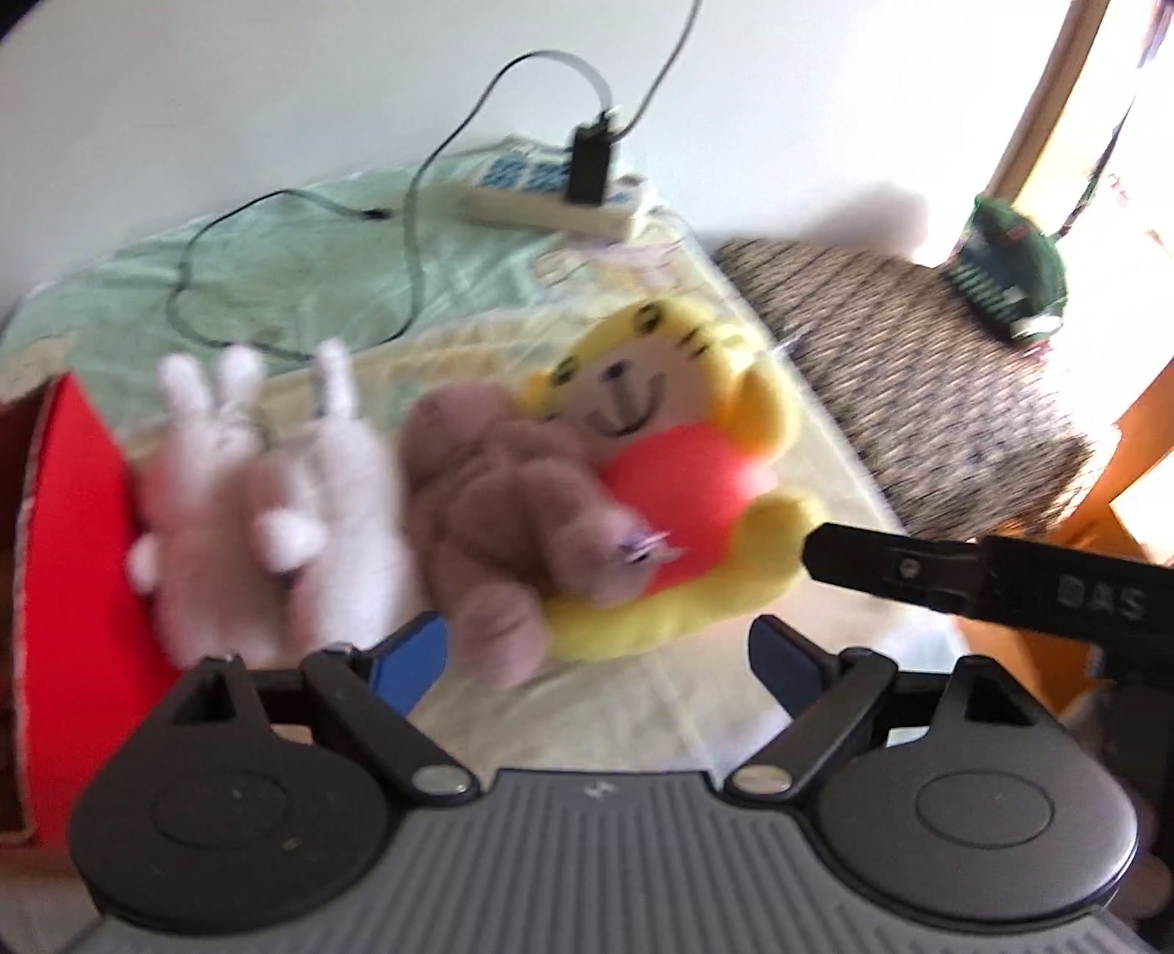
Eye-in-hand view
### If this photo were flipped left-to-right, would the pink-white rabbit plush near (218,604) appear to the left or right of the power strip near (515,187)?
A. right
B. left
A

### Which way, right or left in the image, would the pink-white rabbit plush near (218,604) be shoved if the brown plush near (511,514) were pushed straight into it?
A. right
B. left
B

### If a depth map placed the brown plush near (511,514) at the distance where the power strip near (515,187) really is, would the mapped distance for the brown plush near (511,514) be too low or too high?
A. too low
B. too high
B

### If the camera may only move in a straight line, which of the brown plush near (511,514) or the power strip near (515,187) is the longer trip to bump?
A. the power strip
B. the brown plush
A

